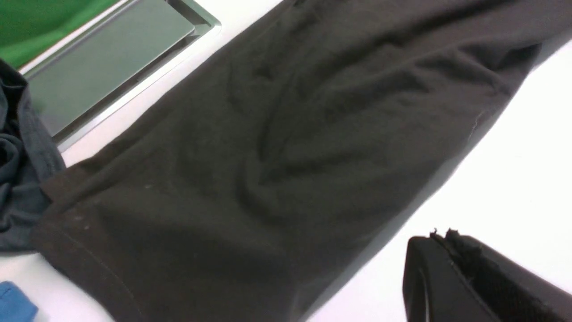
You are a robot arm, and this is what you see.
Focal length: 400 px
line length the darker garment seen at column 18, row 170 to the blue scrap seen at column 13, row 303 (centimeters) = 12.3
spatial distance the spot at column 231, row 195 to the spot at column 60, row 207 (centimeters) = 14.8
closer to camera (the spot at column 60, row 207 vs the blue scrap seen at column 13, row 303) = blue scrap seen at column 13, row 303
